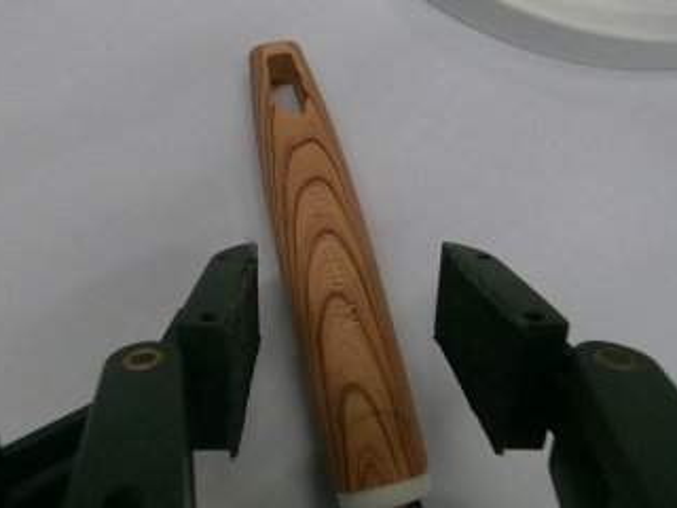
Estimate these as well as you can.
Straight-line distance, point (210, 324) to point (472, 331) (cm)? 4.6 cm
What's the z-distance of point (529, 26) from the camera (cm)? 14.8 cm
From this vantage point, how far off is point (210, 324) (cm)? 6.7 cm
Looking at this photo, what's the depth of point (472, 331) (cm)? 8.3 cm
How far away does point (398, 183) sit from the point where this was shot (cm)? 13.4 cm
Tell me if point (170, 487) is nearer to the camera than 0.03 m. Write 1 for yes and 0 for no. 0
